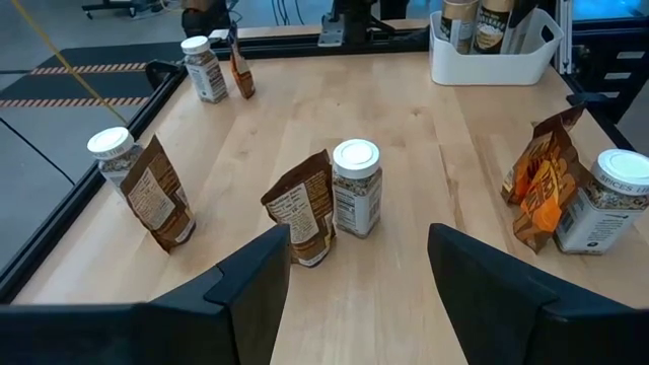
how much to nudge the hand left or right for the dark brown crinkly sachet located at (302, 207)
=> left 34mm
distance camera the white-lidded cylindrical jar located at (356, 193)
=> 319mm
